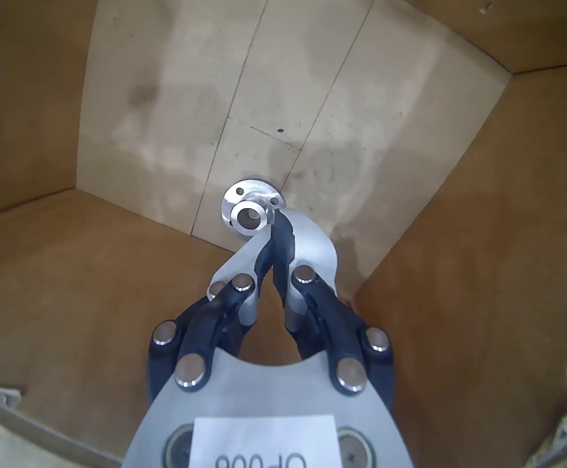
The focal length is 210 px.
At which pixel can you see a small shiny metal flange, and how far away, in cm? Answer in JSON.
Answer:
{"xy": [247, 210], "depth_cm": 18.6}

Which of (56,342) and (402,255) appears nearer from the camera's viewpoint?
(56,342)

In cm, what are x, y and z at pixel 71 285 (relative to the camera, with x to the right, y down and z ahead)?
(-12.0, 3.5, 11.9)

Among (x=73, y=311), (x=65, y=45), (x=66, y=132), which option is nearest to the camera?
(x=73, y=311)

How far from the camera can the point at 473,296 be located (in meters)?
0.11

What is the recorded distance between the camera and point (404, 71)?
0.14m

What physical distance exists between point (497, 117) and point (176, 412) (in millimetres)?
231

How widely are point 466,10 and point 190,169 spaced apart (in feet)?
0.72

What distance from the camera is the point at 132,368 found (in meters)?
0.10

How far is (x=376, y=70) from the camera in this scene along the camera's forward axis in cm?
14.0

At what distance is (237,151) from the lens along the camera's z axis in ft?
0.56

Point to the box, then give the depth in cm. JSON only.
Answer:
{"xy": [132, 275], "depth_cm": 14.2}

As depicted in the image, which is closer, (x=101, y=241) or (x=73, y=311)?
(x=73, y=311)

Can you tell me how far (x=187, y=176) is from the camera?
182mm

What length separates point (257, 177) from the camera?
7.01 inches

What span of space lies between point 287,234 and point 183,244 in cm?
11.7

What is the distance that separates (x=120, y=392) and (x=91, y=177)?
180mm

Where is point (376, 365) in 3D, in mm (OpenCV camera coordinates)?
(31, 43, 62)

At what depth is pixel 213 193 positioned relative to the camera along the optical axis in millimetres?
186
